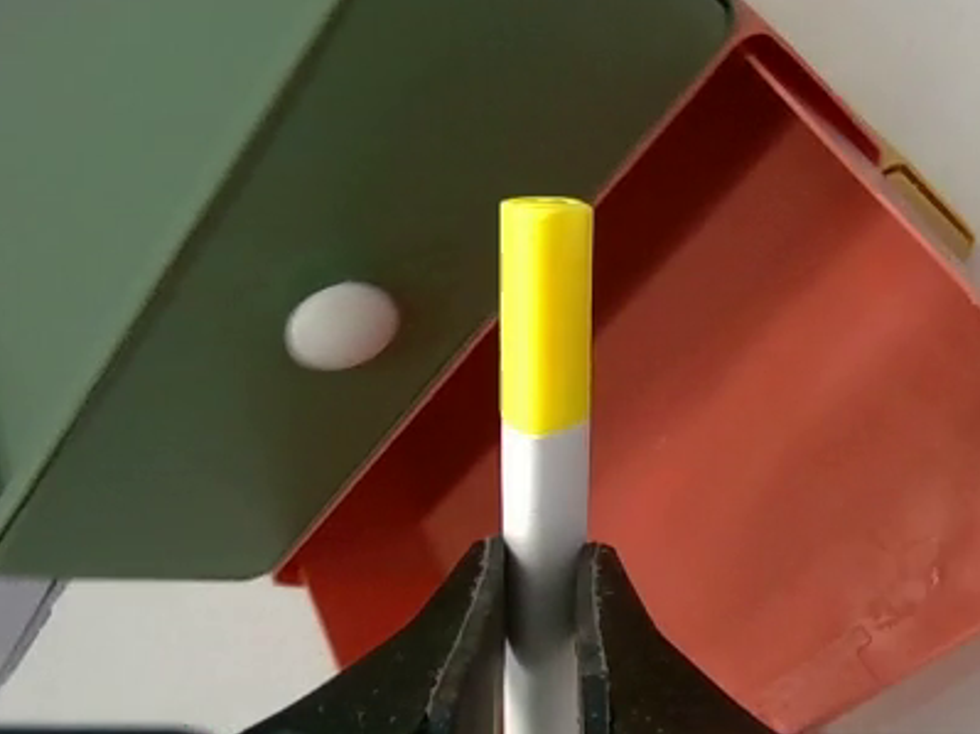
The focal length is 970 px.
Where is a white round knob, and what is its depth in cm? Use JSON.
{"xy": [345, 325], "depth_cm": 18.8}
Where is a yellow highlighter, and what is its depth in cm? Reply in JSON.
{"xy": [546, 234], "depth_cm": 12.3}
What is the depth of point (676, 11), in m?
0.173
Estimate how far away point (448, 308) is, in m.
0.207
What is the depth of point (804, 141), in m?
0.252
